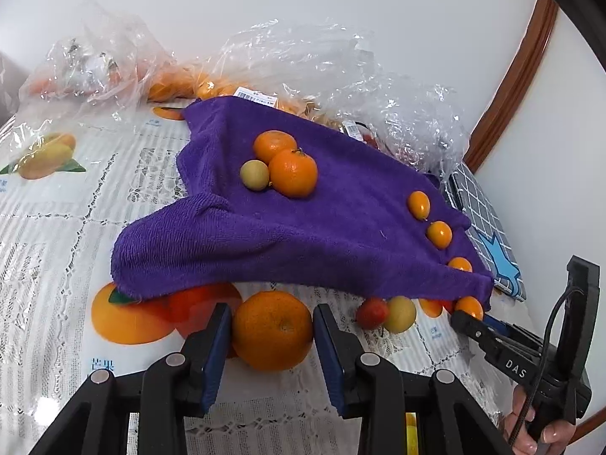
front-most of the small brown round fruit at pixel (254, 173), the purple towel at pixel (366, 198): The small brown round fruit
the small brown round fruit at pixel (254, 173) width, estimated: 0.9 in
